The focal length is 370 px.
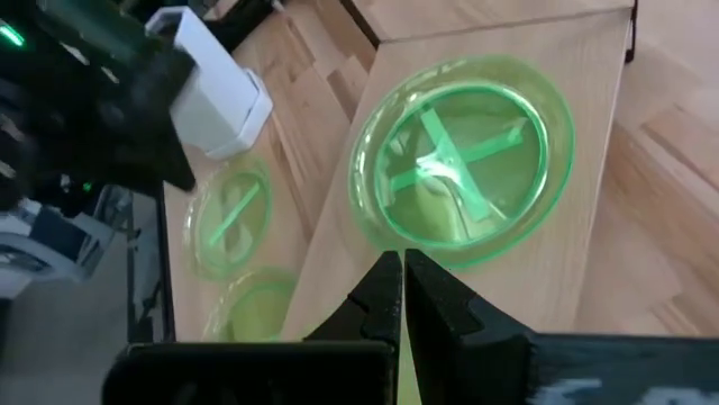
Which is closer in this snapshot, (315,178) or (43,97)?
(43,97)

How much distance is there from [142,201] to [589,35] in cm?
217.8

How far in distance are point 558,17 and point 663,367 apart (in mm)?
283

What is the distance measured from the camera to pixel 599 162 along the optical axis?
0.694ft

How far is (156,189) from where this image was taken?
0.302 meters

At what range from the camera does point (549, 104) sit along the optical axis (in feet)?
0.767

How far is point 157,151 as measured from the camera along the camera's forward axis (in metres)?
0.249

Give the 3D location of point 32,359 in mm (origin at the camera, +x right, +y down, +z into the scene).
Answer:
(-2141, 991, 2312)

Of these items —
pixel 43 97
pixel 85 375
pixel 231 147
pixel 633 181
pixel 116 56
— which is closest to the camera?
pixel 43 97

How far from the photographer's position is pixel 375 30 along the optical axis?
425mm

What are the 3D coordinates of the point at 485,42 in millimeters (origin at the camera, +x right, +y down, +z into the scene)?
(91, -124, 279)

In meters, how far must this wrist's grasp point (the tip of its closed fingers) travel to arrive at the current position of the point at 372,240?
0.156

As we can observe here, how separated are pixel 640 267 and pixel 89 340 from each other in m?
2.581

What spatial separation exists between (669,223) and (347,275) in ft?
0.687

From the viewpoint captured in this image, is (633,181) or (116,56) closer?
(633,181)

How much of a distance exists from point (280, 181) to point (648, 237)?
0.344 metres

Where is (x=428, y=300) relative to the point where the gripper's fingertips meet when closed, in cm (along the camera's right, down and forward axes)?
(0.2, 0.1, -3.6)

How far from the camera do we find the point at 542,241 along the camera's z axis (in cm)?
21.4

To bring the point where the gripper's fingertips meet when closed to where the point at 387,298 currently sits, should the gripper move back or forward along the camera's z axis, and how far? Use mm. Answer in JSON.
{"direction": "back", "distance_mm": 36}

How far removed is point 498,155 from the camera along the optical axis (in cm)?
24.5

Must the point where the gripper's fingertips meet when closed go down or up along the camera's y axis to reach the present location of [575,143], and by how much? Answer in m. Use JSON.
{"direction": "up", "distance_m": 0.055}

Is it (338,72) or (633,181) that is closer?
(633,181)

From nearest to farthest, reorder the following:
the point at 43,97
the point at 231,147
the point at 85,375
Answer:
the point at 43,97 < the point at 231,147 < the point at 85,375

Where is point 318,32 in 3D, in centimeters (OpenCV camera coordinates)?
(-6.5, -22.9, 48.5)

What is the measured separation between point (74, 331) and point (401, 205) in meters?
2.664

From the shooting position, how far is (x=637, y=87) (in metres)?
0.254

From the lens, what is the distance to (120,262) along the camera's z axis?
2073 millimetres
